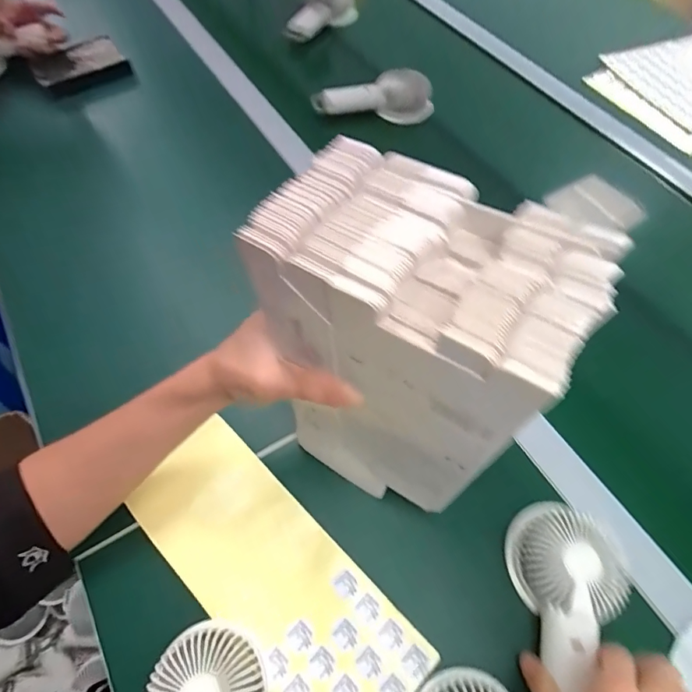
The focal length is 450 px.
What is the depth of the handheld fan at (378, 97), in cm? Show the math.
Edges: (311, 97), (431, 97)
Real size ≈ 18.7 cm
Size in pixels = 431 - 311 = 120 px
Depth = focal length * real size / size in pixels = 450 * 18.7 / 120 = 70.1 cm
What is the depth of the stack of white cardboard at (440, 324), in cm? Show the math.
Edges: (235, 242), (633, 242)
Real size ≈ 25.3 cm
Size in pixels = 633 - 235 = 398 px
Depth = focal length * real size / size in pixels = 450 * 25.3 / 398 = 28.6 cm
